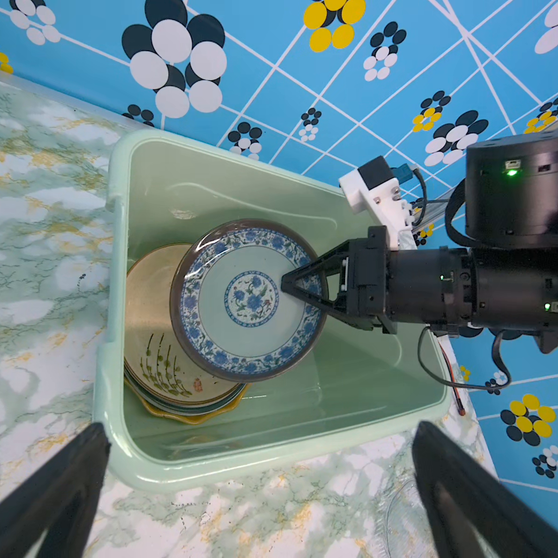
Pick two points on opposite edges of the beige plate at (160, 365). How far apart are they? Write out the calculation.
True span: about 16.0 cm
Edge pixels: (141, 258), (191, 405)
Span in pixels = sqrt((191 - 141)^2 + (405 - 258)^2) = 155 px
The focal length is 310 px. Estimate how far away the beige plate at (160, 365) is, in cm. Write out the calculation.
Depth = focal length * true span / span in pixels = 310 * 16.0 / 155 = 32.0 cm
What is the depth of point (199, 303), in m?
0.283
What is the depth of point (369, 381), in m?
0.419
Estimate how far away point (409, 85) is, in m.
0.560
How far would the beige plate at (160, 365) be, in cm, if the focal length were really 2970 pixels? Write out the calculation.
Depth = focal length * true span / span in pixels = 2970 * 16.0 / 155 = 306.6 cm
